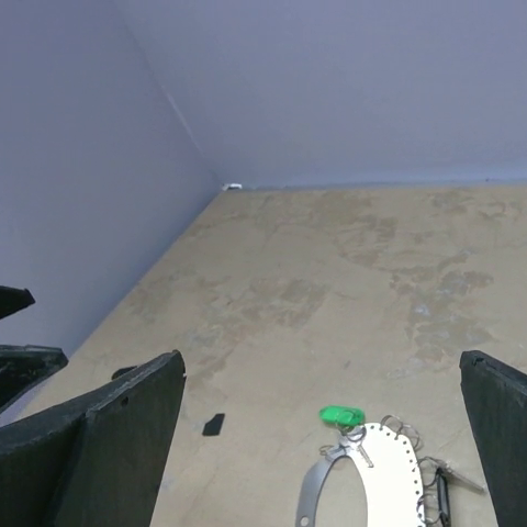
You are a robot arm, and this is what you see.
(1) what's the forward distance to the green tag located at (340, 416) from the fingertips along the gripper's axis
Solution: 14 cm.
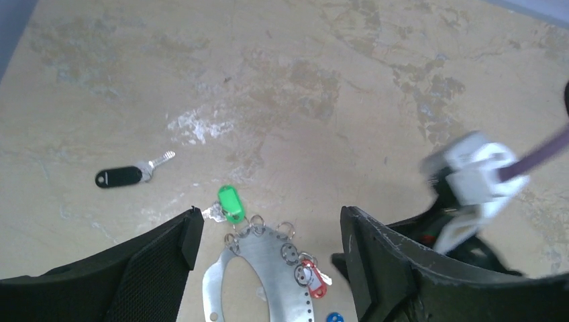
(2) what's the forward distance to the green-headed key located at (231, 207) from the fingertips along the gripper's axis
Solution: 10 cm.
